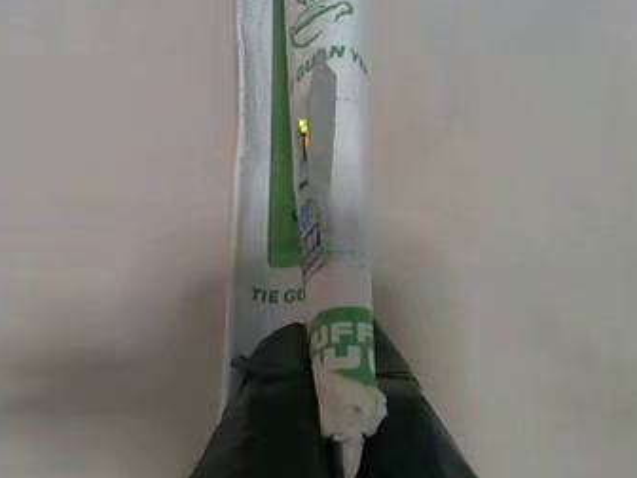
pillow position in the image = not in the image
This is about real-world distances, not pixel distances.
straight-line distance the spot at pixel (455, 59) to the spot at pixel (454, 80) = 0.5 centimetres
rolled white-and-green packet in frame = yes
the spot at pixel (482, 0) z distance from camera = 15.4 centimetres
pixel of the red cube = no red cube visible
